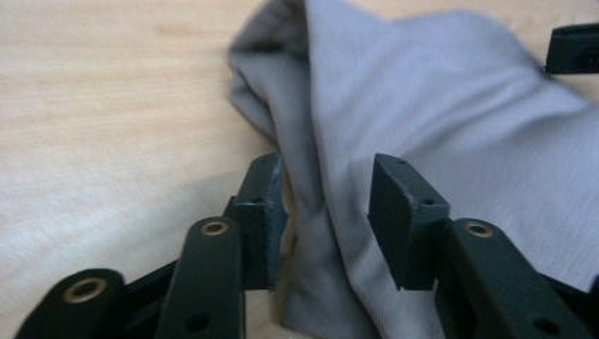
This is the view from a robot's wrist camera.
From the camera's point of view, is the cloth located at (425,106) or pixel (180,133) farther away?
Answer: the cloth located at (425,106)
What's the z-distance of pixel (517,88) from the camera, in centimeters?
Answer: 20.1cm
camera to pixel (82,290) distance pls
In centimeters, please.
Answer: 5.7cm
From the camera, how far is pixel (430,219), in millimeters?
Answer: 75mm
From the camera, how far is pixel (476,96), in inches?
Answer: 7.6in
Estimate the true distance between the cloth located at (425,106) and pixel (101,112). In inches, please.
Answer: 6.7in
